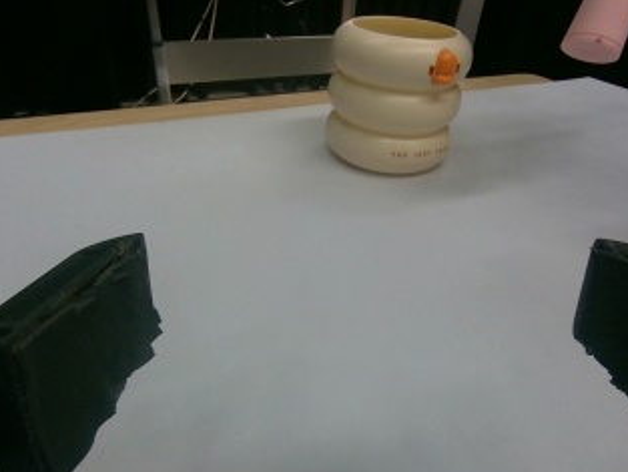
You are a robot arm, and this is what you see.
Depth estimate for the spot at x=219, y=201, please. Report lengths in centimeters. I'd estimate 29.5 centimeters.
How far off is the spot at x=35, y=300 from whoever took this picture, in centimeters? Estimated at 6.5 centimeters.
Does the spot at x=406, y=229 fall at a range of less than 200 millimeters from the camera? No
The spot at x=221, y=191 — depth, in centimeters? Close to 30.5 centimeters.
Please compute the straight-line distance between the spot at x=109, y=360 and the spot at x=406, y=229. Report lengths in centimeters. Close to 22.7 centimeters.
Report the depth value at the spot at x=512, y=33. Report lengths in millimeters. It's about 1259 millimeters away.
